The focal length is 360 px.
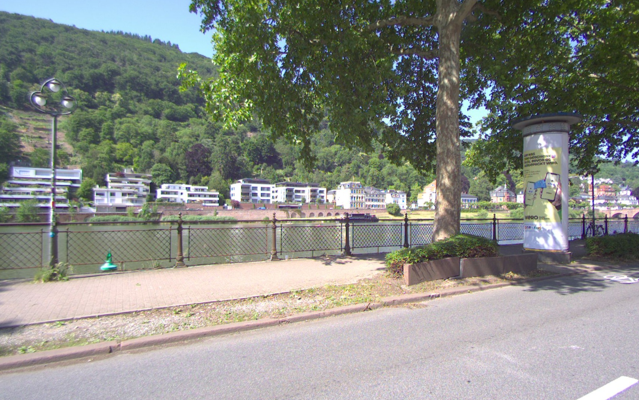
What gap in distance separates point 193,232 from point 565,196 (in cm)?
1068

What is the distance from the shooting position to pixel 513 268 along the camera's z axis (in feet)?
29.1

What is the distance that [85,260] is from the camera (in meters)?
7.90

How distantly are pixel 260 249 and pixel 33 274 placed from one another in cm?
487

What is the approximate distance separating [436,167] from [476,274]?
8.71ft

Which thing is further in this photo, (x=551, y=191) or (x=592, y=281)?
(x=551, y=191)

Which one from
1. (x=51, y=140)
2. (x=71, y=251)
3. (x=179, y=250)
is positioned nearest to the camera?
(x=51, y=140)

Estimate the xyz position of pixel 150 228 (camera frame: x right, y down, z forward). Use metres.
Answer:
(-4.06, 0.65, 8.66)

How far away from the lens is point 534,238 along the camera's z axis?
10.8 meters

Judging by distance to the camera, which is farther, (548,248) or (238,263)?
(548,248)

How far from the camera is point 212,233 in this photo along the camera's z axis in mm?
9232

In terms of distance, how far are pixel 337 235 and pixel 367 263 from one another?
2.15 metres

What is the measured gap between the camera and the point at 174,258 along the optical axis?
8758mm

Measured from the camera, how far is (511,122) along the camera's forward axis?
11.5 m

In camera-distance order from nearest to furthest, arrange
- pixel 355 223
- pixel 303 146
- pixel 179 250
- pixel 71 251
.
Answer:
1. pixel 71 251
2. pixel 179 250
3. pixel 303 146
4. pixel 355 223

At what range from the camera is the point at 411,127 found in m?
16.9

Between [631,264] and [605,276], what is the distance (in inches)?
108

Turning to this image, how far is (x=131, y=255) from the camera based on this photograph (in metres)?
8.34

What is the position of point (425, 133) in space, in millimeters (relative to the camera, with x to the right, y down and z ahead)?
(5183, -3108, 17355)

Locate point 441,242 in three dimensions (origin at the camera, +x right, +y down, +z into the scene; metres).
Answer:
(2.68, 0.89, 7.81)

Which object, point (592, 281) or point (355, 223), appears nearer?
point (592, 281)

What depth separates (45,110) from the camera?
23.8ft

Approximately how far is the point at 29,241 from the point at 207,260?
3.66m
